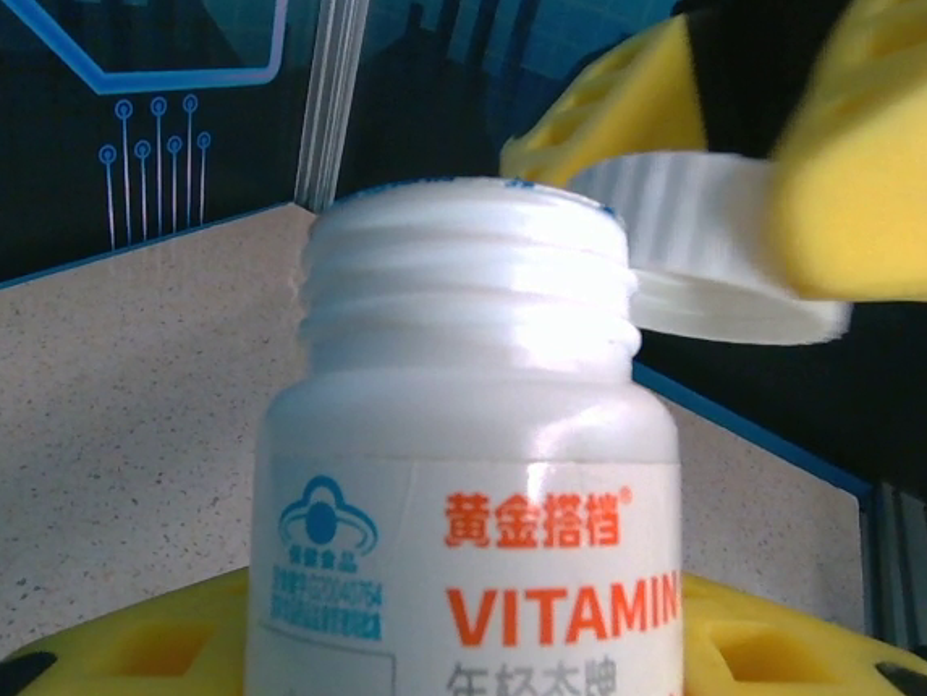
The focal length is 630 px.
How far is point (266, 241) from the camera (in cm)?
69.6
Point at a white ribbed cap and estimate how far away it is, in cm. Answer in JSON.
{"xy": [693, 250], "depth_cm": 7.3}
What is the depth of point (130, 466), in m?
0.407
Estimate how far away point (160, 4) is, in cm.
54.6
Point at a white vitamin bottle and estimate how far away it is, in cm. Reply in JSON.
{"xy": [474, 509], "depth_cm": 4.6}
